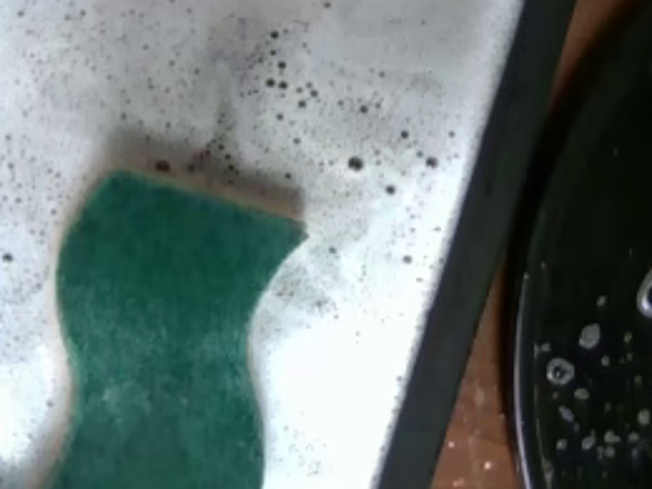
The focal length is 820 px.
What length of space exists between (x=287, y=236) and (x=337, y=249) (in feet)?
0.092

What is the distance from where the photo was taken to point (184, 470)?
0.832ft

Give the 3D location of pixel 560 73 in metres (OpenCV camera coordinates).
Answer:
(0.088, -0.064, 0.306)

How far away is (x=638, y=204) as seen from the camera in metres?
0.315

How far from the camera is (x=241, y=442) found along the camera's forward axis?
263 millimetres

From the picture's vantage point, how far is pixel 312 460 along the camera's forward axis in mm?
283

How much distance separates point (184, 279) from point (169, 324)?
0.047ft

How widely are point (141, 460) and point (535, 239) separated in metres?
0.157

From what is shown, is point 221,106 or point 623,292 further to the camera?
point 623,292

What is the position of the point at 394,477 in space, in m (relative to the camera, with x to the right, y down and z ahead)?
(0.023, 0.079, 0.286)

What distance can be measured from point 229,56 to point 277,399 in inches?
4.61

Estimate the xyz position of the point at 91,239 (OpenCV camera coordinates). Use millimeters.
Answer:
(-71, -2, 244)

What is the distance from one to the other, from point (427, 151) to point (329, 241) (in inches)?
1.88

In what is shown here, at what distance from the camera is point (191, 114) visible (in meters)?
0.268

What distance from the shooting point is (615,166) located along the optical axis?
31.1 centimetres

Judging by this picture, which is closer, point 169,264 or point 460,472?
point 169,264

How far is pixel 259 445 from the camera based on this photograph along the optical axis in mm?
268

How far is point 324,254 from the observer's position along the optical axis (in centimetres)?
28.2

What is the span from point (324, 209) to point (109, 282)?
0.078 metres

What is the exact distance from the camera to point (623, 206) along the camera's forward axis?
12.33 inches

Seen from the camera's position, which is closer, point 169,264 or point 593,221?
point 169,264
